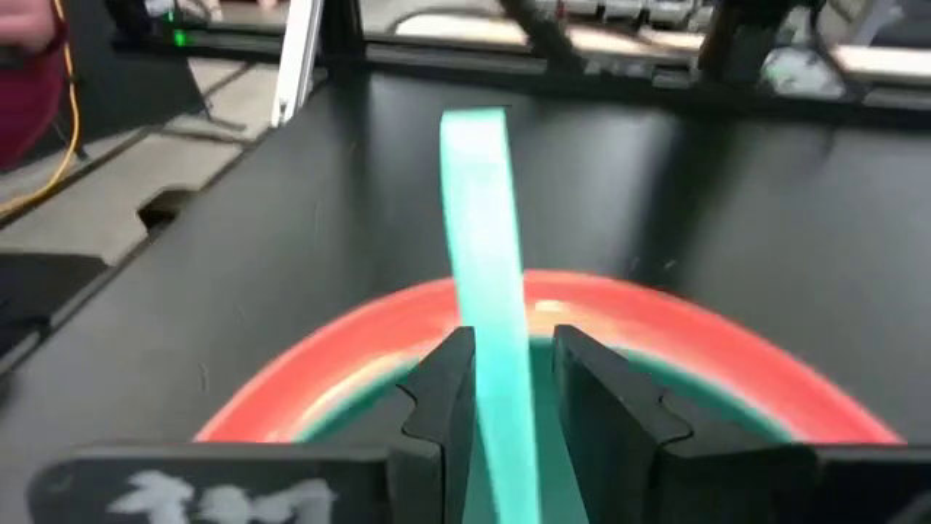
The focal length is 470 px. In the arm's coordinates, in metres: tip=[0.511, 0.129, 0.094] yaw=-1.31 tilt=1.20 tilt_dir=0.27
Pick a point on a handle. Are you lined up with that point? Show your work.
Handle: pixel (502, 424)
Going straight down, the gripper lands at: (513, 344)
Error right in the picture ≈ -0.003 m
Error up in the picture ≈ -0.016 m
Picture right, in the arm's axes = (cos(yaw), sin(yaw)) = (cos(-1.31), sin(-1.31)) = (0.258, -0.966)
Picture up, in the arm's axes = (-sin(yaw), cos(yaw)) = (0.966, 0.258)
Move = error right × picture right + error up × picture up = -0.003 × (0.258, -0.966) + (-0.016) × (0.966, 0.258) = (-0.016, -0.001) m
Goal = tip + move = (0.511, 0.129) + (-0.016, -0.001) = (0.495, 0.128) m
Length of the move = √((-0.016)² + (-0.001)²) = 0.016 m
Lined up (within 0.02 m)? 0.016 < 0.02, so yes
